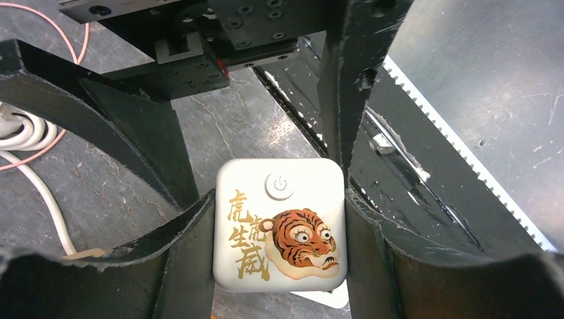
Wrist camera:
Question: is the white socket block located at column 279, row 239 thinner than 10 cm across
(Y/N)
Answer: Y.

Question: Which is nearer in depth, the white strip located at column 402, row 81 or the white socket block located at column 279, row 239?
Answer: The white socket block.

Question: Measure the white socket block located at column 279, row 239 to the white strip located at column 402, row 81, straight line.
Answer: ~28.0 cm.

